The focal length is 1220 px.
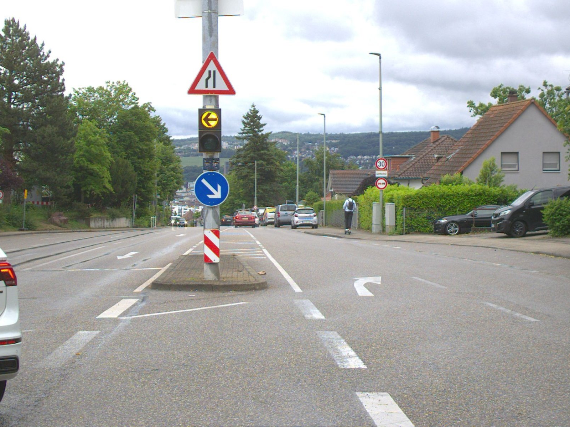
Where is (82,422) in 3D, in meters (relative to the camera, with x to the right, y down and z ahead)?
(-1.35, 1.39, 8.14)

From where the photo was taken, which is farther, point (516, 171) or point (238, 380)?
point (516, 171)

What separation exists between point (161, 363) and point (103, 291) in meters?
8.65

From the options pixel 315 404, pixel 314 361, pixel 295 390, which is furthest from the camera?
pixel 314 361

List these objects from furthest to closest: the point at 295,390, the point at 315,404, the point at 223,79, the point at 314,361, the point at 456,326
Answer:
the point at 223,79, the point at 456,326, the point at 314,361, the point at 295,390, the point at 315,404

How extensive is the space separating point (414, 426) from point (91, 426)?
2117 mm

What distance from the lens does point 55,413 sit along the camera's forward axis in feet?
27.6

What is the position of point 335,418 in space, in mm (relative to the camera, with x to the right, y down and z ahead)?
(343, 1396, 8373)

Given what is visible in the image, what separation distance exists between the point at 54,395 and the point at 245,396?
145cm

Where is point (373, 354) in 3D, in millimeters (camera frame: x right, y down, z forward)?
(852, 1340, 11713)

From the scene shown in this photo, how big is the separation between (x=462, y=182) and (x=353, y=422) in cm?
4985

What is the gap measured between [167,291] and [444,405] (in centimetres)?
1166

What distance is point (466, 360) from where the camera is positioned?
11.6 metres

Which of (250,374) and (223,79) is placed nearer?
(250,374)

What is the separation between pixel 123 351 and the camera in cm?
1184

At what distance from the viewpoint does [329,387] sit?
9718mm

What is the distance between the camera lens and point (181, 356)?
11659 mm

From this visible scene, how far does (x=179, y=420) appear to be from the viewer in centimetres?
828

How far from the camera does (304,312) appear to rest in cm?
1607

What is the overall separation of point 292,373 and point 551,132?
186 ft

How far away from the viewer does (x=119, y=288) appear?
66.9 feet

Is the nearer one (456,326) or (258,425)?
(258,425)

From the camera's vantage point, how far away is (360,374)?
10426mm
